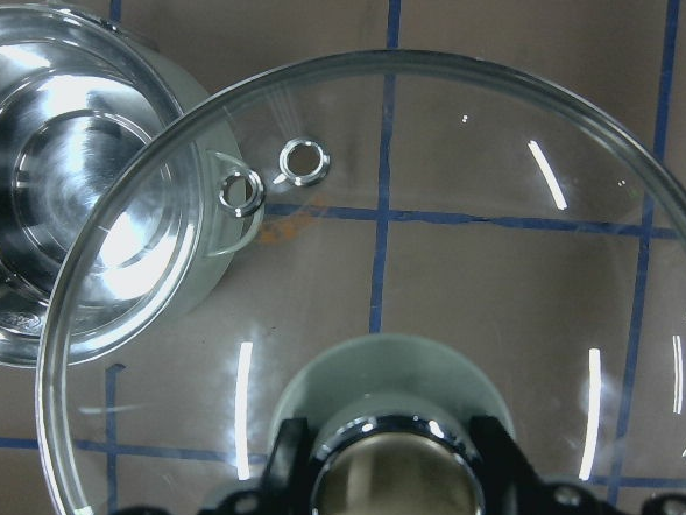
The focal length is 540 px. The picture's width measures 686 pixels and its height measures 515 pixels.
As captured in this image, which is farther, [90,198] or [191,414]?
[191,414]

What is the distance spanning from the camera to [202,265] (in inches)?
15.29

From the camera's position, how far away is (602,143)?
0.18 meters

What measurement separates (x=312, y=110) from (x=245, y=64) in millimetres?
76

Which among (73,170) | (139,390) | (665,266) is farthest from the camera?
(139,390)

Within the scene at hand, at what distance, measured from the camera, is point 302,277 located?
489 mm

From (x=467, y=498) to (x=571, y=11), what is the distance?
0.45 meters

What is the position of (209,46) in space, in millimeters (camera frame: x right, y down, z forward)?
(-116, -184, 467)

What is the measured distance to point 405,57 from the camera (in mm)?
184

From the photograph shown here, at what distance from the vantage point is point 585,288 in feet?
1.57

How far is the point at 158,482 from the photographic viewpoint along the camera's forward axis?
1.700 ft

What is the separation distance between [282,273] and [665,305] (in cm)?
34.6

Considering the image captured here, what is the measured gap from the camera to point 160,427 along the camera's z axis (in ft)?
1.68

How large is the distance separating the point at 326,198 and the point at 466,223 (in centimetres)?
12.6

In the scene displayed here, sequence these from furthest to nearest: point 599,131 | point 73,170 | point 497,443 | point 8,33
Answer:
point 73,170
point 8,33
point 599,131
point 497,443

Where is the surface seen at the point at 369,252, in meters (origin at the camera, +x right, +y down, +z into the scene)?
(0.024, -0.005, 0.484)

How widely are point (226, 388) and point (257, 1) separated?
347mm

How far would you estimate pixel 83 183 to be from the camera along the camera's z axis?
0.45 meters

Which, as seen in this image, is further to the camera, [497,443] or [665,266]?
[665,266]

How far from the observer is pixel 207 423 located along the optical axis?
0.51 m

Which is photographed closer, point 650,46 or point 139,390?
point 650,46

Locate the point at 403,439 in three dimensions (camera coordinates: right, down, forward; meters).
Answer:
(0.014, 0.043, 0.128)

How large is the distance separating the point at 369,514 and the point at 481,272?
37.9 cm
